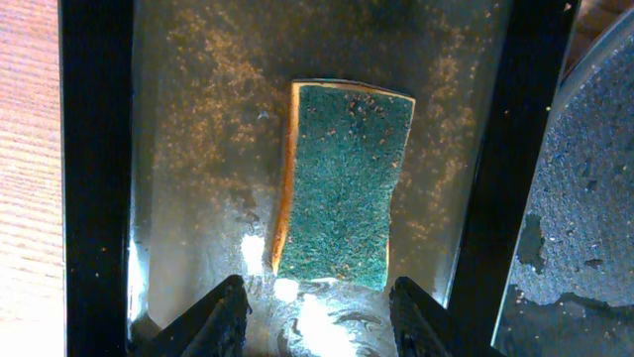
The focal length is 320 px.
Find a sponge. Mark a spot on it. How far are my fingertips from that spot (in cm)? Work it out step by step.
Where the fingertips would meet: pixel (316, 293), depth ≈ 9.5 cm
Sponge: pixel (351, 117), depth ≈ 13.3 cm
Ahead = object depth − fingertip depth = 13.3 − 9.5 = 3.8 cm
Right of the fingertips ≈ 1.4 cm
Down from the fingertips ≈ -5.9 cm
Total distance = √(ahead² + right² + down²) = √(3.8² + 1.4² + (-5.9)²) = 7.2 cm
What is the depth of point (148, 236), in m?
0.17
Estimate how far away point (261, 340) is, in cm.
18.2
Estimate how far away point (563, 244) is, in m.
0.17
